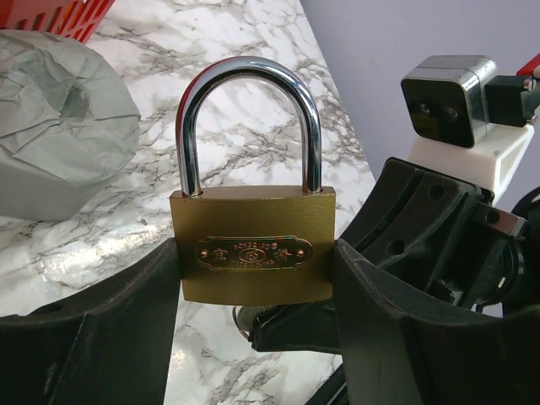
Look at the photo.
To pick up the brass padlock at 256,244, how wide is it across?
Around 55 millimetres across.
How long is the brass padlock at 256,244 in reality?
98 millimetres or so.
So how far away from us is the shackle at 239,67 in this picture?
115 millimetres from the camera.
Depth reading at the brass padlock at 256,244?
Approximately 133 millimetres.
